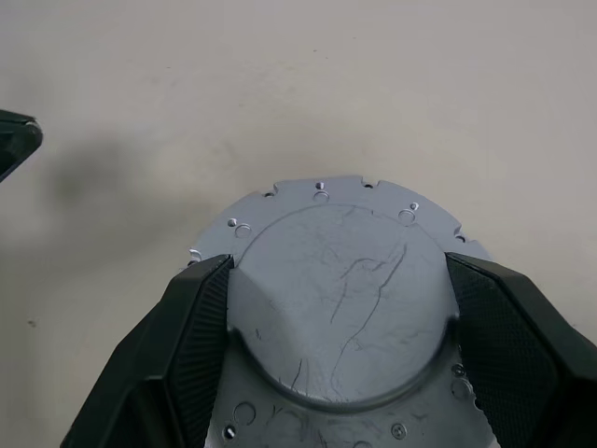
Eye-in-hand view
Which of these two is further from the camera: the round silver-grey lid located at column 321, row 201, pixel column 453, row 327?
My answer is the round silver-grey lid located at column 321, row 201.

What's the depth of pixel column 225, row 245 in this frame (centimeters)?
About 10.4 cm from the camera.

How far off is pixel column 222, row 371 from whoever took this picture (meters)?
Pixel column 222, row 371 sits about 0.084 m away.

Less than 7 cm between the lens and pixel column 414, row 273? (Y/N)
N

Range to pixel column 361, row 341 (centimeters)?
8.5 cm from the camera.

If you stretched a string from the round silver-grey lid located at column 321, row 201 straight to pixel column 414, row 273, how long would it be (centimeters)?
About 3.3 cm.

